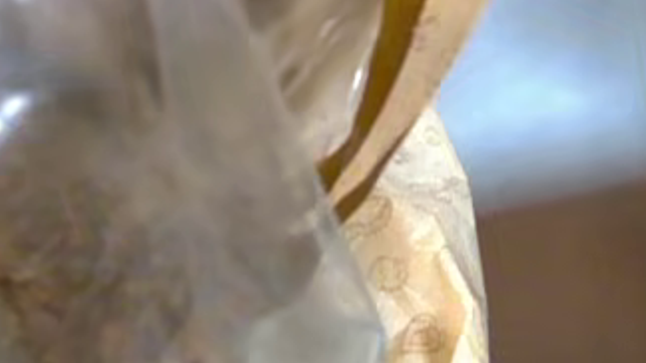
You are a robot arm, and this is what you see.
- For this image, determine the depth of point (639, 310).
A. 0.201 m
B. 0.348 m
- B
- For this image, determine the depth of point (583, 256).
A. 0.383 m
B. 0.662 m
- A
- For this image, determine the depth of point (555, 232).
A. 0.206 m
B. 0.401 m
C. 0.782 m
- B
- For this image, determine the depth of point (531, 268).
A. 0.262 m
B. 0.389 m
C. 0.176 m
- B
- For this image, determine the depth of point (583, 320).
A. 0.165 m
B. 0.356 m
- B
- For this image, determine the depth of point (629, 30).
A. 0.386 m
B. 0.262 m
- A
